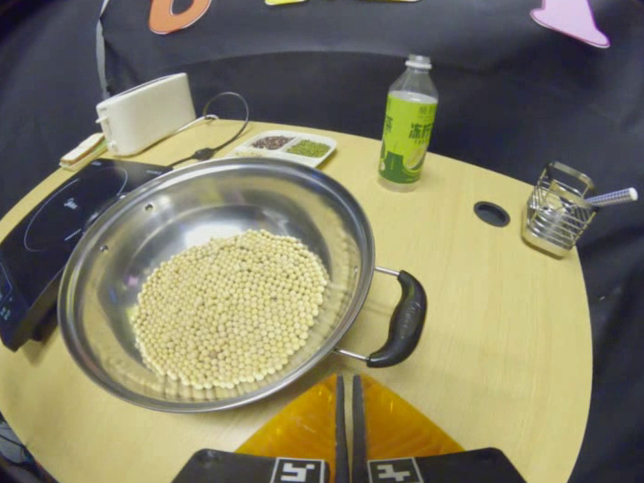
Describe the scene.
A large two-tone metal and black-handled wok holding pale round beans sits on a light wooden table, partly over a black cooktop. Behind it are a white toaster, a small white divided tray and a bottle with a green label, with a wire basket to the right. A gripper with orange parts reaches in from the bottom, and a dark cloth hangs behind the table.
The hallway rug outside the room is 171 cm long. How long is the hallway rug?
171 cm
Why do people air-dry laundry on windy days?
Moving air carries moisture away, so clothes dry faster.
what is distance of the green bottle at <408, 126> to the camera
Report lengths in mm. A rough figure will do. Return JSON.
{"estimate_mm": 329}
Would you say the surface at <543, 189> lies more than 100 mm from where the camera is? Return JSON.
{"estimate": true}
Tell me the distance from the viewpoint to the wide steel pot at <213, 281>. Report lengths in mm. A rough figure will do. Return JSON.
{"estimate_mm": 257}
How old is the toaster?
The photo can't show how old the toaster is.
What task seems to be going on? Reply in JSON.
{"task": "handling or cooking beans in a wok", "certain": false}
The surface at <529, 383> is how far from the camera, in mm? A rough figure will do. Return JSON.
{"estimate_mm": 188}
